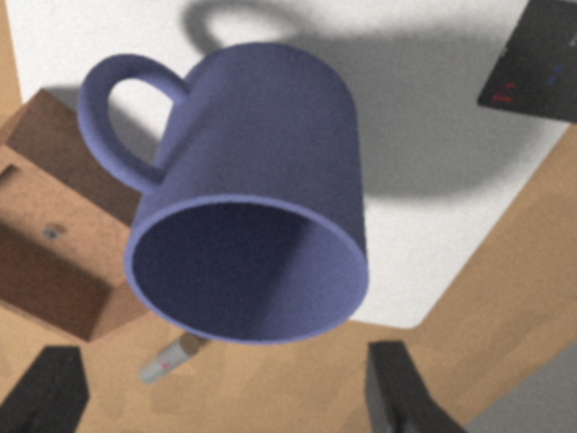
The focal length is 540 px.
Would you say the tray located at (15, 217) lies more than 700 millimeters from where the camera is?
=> no
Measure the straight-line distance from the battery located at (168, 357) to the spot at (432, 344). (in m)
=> ~0.199 meters
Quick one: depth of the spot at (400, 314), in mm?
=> ~375 millimeters
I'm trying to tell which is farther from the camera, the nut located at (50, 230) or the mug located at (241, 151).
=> the nut
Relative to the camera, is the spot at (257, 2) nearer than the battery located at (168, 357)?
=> yes
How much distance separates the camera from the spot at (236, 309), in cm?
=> ~23.8 centimeters
